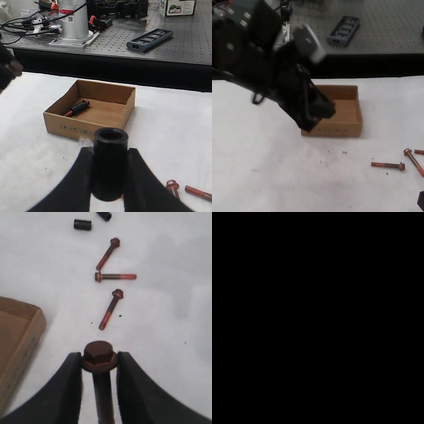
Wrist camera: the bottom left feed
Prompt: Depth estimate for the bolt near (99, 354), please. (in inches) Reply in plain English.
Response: I'd say 4.5 inches.

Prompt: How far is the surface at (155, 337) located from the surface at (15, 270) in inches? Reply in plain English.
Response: My estimate is 11.4 inches.

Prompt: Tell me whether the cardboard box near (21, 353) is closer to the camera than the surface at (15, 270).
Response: yes

